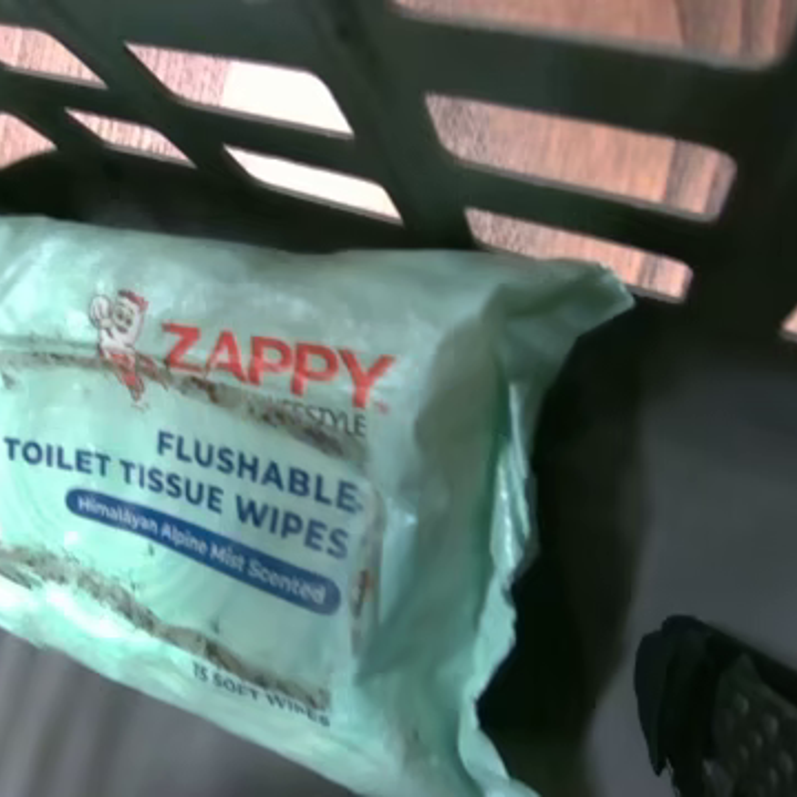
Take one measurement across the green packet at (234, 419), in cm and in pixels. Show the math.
Actual size ≈ 6.9 cm
Endpoints: (199, 713), (255, 249)
Size in pixels = √((255 − 199)² + (713 − 249)²) = 467 px
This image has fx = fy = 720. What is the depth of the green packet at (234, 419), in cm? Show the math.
Distance from the camera = focal length × actual size / size in pixels = 720 × 6.9 / 467 = 10.6 cm
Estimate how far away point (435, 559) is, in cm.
8.9
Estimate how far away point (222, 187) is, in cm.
11.7
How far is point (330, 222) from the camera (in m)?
0.11
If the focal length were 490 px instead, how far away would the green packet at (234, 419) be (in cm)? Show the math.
Distance from the camera = focal length × actual size / size in pixels = 490 × 6.9 / 467 = 7.2 cm
